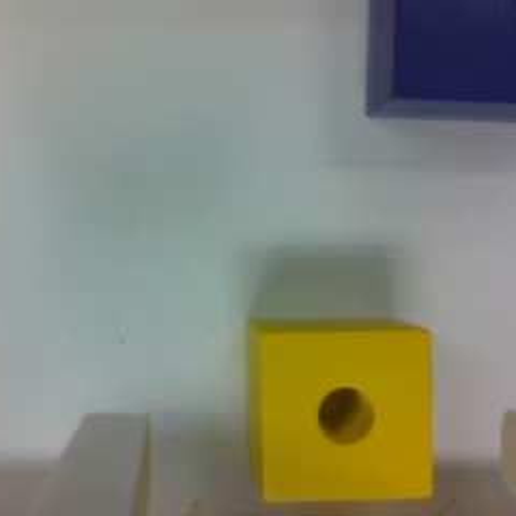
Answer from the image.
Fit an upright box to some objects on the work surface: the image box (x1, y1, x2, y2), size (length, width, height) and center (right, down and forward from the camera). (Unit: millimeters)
1. yellow cube with hole: [247, 320, 432, 501]; [52, 51, 31]; [22, 44, 212] mm

